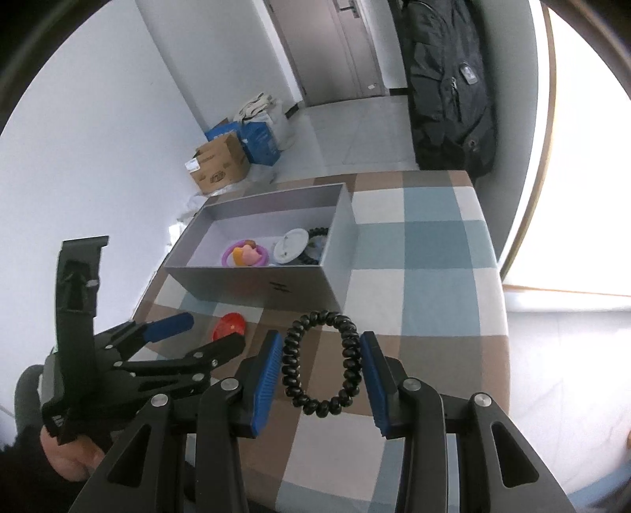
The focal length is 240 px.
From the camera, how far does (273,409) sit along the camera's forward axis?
0.537 ft

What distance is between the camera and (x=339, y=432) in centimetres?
14.1

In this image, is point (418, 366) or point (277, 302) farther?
point (277, 302)

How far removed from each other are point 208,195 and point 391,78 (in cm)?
196.8

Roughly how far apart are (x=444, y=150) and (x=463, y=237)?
0.274 m

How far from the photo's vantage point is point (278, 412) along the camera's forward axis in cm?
16.1

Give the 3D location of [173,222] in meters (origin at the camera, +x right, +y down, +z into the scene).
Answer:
(-0.744, -0.257, 1.031)

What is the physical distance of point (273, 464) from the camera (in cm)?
13.5

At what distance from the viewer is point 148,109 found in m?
0.735

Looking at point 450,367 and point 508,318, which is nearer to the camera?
point 450,367

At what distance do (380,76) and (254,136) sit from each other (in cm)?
150.7

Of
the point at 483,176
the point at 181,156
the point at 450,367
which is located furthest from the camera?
the point at 181,156

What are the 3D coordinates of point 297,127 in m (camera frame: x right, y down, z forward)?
(-0.206, -1.216, 1.743)

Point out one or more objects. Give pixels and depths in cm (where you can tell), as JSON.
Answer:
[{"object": "black bead bracelet", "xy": [347, 347]}, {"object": "checked tablecloth", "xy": [430, 252], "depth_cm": 20.9}]

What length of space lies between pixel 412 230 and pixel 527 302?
502mm

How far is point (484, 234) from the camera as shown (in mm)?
200

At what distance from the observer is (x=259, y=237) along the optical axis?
0.289 metres

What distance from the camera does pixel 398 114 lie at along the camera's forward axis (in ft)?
4.791
